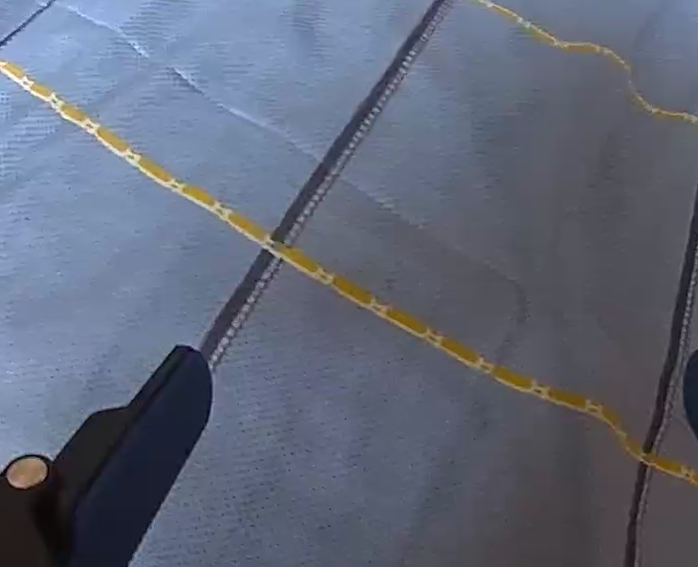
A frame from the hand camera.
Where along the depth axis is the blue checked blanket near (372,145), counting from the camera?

21.6 centimetres.

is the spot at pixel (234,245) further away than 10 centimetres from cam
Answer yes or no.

Yes.

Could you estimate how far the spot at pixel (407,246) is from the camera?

20.5 centimetres.

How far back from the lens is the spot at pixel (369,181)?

21.1 centimetres.

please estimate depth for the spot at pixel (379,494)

17.7 centimetres.

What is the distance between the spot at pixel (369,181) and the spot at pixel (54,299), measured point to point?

12.0 centimetres.

